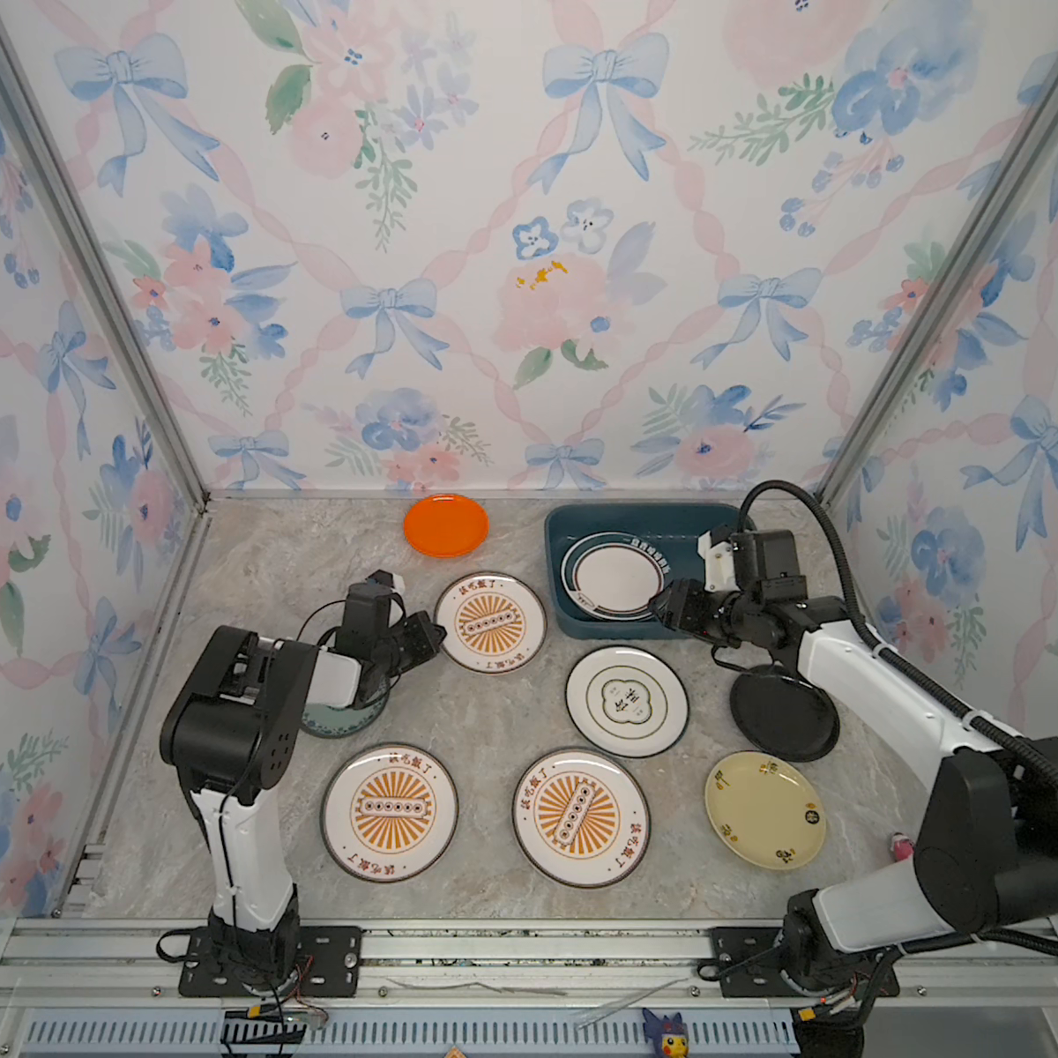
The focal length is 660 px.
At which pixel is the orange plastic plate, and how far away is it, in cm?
(439, 525), 118.3 cm
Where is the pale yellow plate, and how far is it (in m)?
(764, 810), 0.862 m
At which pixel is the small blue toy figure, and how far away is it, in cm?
(669, 1037), 68.7 cm
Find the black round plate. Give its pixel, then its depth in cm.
(781, 713), 94.3 cm
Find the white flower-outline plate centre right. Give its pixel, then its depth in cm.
(622, 701), 96.3 cm
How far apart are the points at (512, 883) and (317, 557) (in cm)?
60.7
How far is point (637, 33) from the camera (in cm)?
74.3
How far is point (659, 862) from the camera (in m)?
0.828
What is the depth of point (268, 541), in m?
1.158
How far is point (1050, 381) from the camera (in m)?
0.787
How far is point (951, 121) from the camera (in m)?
0.794
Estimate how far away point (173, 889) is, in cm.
80.8
